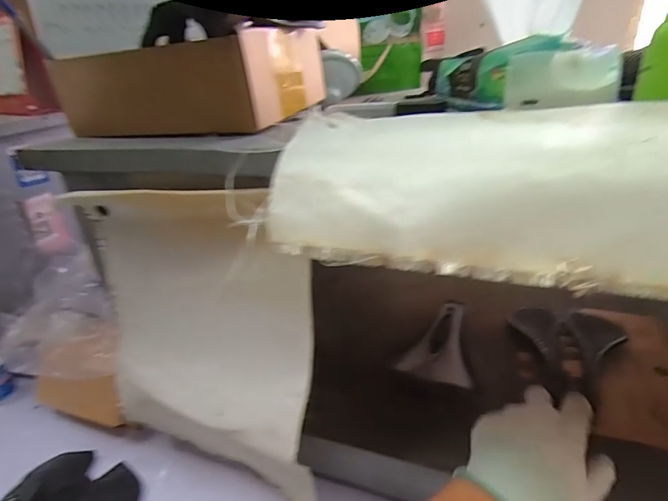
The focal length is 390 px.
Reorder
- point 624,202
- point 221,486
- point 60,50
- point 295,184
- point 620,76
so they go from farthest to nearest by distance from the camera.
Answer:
point 60,50 > point 221,486 > point 620,76 > point 295,184 > point 624,202

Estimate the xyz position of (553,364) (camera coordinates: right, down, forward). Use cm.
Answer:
(29.4, 15.4, 52.5)

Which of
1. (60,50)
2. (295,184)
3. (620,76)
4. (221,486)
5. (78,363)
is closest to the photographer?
(295,184)

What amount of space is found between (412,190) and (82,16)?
71.8 centimetres

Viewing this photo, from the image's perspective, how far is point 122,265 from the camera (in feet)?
1.469

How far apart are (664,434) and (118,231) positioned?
25.15 inches

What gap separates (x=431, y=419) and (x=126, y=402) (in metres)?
0.393

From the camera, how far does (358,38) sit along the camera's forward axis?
0.563 m

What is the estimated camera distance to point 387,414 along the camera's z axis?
0.514m

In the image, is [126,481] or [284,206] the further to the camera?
[126,481]

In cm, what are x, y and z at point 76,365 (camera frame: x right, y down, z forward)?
(-36.9, 16.4, 55.9)

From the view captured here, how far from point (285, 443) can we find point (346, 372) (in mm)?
168

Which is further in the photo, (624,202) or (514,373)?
(514,373)

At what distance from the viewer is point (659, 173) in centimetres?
19.8

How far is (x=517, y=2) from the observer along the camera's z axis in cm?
37.1

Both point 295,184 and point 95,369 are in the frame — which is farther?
point 95,369

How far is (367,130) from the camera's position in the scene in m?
0.296

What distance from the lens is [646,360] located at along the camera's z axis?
0.522 meters

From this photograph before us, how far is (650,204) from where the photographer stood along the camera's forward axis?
0.645 feet

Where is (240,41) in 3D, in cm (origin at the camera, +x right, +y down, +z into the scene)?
(-7.6, -17.0, 31.8)

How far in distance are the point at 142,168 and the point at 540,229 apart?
32.4 centimetres

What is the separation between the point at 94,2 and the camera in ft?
2.155

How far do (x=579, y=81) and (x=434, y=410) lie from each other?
40.2cm
